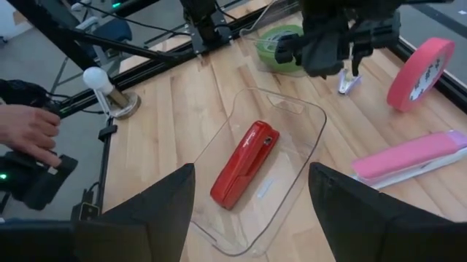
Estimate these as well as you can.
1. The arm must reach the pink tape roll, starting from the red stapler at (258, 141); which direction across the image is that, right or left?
Right.
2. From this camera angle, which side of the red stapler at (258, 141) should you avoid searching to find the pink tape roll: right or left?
Left.
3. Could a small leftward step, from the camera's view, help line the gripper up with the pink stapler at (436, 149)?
No.
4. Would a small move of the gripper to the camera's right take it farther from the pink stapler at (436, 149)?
No.
